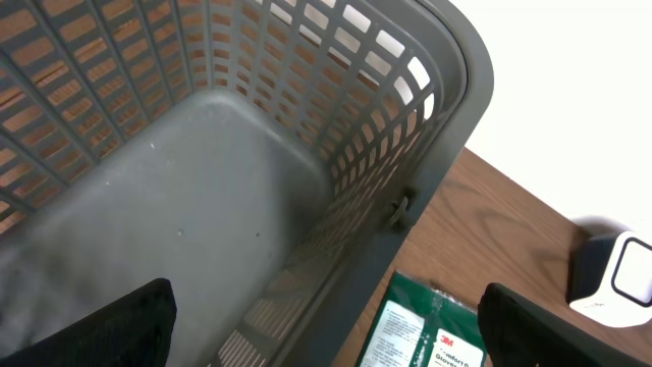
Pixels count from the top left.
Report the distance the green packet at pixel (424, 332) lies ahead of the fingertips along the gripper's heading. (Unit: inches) 8in
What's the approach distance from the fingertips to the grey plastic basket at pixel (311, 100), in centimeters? 31cm
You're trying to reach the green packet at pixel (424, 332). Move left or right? right
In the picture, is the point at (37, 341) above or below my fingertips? below
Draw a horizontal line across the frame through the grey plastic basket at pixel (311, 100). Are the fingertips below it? yes
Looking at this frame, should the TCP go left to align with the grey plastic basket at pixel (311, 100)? yes
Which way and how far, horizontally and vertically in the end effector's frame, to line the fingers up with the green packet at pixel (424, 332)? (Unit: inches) right: 5in, then down: 11in
